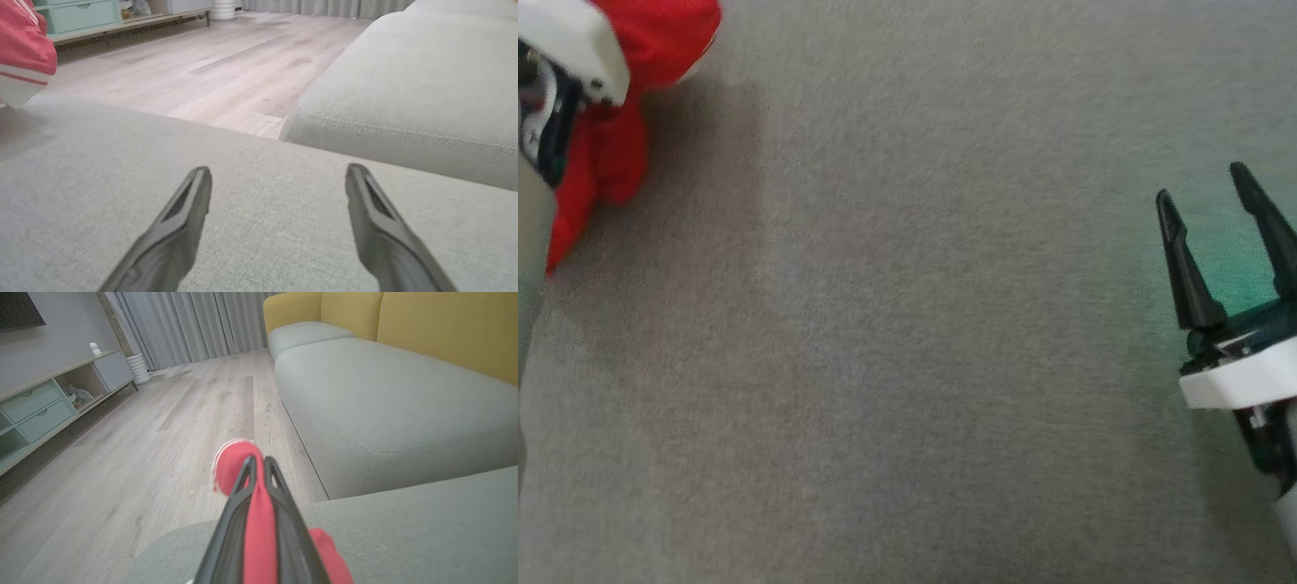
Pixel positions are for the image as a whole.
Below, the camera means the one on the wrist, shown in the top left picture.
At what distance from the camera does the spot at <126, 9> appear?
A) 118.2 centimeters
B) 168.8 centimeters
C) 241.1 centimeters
C
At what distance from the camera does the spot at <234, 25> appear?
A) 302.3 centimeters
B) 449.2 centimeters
A
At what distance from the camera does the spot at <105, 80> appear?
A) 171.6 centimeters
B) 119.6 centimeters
A
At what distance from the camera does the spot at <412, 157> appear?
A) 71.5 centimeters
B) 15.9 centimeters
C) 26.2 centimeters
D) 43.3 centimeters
D
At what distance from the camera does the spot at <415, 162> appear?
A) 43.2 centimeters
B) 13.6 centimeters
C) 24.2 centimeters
A
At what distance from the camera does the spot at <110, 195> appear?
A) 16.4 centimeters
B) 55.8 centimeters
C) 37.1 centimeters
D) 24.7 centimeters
D
